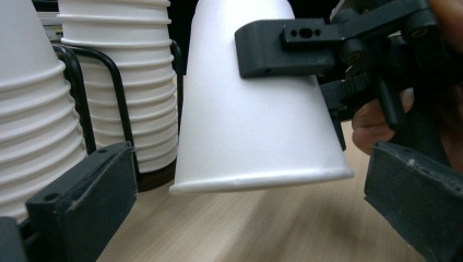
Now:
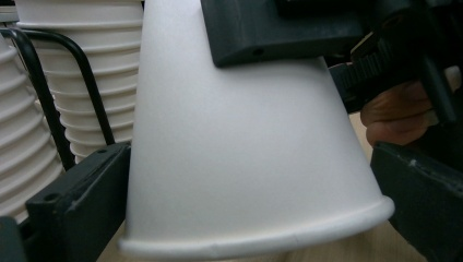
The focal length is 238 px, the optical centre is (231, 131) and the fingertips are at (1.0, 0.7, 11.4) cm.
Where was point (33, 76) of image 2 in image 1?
[74, 87]
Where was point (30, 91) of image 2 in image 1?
[70, 99]
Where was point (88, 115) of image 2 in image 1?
[115, 121]
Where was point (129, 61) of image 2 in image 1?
[154, 76]
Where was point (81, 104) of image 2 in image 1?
[110, 111]
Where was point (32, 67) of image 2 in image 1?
[76, 79]
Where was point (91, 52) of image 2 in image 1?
[123, 68]
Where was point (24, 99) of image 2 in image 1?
[66, 107]
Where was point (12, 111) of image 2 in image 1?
[55, 118]
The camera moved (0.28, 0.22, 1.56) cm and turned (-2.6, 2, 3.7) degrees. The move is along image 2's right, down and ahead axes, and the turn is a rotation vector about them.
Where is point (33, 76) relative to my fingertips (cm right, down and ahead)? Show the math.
Match in image 1: (74, 87)
Lens distortion: small
Corrected for the turn = (74, 87) rotated by (2.6, -2, -3.7) degrees = (57, 85)
Parallax in x = 57 - 33 = 24 px
Pixels from centre = 57 - 231 = -174 px
Depth = (focal length × move right - pixels from centre × move ahead) / parallax = (238 × 0.28 - (-174) × 1.56) / 24 = (66.64 - (-271.44)) / 24 = 338.08 / 24 = 14.1 cm
Right of the camera ≈ -11.9 cm
Down from the camera ≈ -3.3 cm
Offset = (right, down, depth) - fingertips = (-11.9, -3.3, 14.1) - (1.0, 0.7, 11.4) = (-12.9, -4.0, 2.7) cm
Would closing now pinch that exact spot? no
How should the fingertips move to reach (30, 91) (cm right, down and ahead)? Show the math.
Match in image 1: (70, 99)
Lens distortion: small
Corrected for the turn = (70, 99) rotated by (2.6, -2, -3.7) degrees = (54, 98)
Parallax in x = 54 - 30 = 24 px
Pixels from centre = 54 - 231 = -177 px
Depth = (focal length × move right - pixels from centre × move ahead) / parallax = (238 × 0.28 - (-177) × 1.56) / 24 = (66.64 - (-276.12)) / 24 = 342.76 / 24 = 14.3 cm
Right of the camera ≈ -12.3 cm
Down from the camera ≈ -2.4 cm
Offset = (right, down, depth) - fingertips = (-12.3, -2.4, 14.3) - (1.0, 0.7, 11.4) = (-13.3, -3.1, 2.9) cm
Would closing now pinch that exact spot? no
